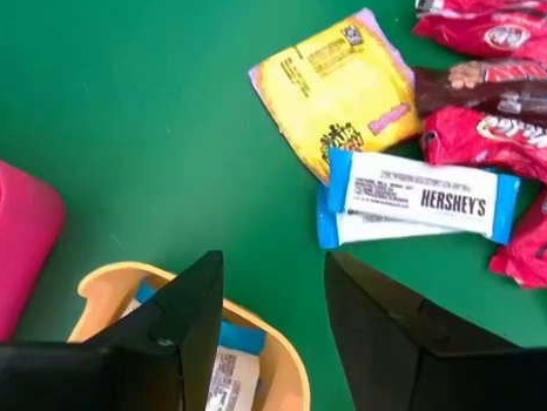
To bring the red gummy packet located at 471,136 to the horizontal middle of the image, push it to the left.
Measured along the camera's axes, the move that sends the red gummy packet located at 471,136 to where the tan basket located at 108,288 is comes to 17 cm left, 7 cm down and 1 cm back.
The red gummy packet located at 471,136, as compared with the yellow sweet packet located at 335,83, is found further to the right in the image.
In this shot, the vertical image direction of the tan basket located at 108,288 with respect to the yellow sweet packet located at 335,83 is down.
